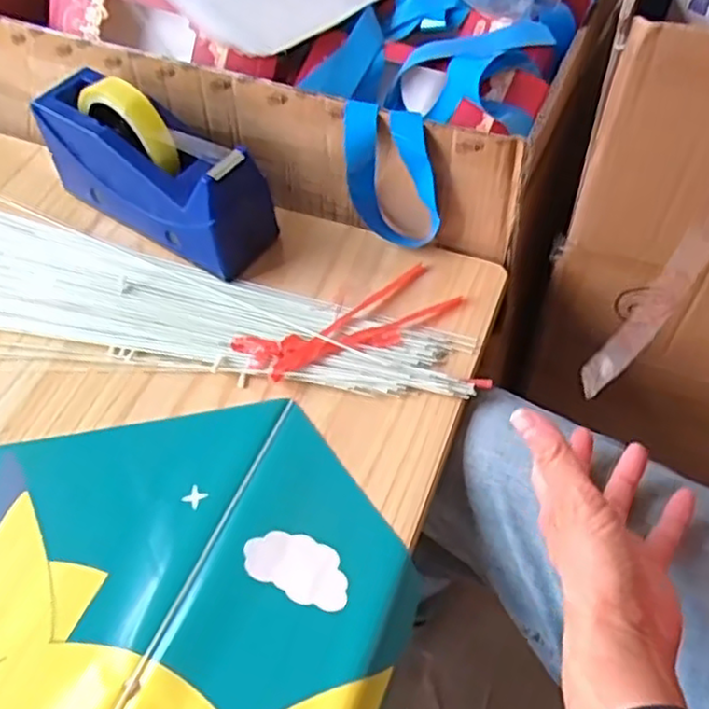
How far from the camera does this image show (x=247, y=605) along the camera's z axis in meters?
0.43

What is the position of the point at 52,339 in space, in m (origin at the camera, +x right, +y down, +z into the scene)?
(-0.236, -0.012, 0.549)

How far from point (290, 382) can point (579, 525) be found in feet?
0.80

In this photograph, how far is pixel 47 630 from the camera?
0.42m

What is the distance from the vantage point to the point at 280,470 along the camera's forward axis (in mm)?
479

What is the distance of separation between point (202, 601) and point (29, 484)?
0.505 feet

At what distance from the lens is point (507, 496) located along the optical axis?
18.38 inches

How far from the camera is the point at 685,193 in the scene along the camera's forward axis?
49.8cm

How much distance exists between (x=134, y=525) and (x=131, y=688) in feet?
0.33

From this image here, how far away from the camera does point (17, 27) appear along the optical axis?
641 millimetres

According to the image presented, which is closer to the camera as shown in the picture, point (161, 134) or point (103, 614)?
point (103, 614)

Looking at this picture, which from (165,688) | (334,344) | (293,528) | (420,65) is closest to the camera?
(165,688)

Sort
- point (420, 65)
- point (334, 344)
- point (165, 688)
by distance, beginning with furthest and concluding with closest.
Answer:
1. point (420, 65)
2. point (334, 344)
3. point (165, 688)

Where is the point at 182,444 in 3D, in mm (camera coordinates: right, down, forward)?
(-121, 63, 492)

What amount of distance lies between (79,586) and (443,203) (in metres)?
0.38

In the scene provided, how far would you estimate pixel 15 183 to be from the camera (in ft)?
2.19

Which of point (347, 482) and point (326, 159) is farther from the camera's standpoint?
point (326, 159)

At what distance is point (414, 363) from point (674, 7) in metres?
0.31

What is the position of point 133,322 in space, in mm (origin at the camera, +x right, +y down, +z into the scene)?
(-173, -25, 550)

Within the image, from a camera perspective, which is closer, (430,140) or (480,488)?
(480,488)

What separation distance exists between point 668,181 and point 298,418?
311 millimetres

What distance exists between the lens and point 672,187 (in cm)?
49.9

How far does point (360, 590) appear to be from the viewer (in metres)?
0.43
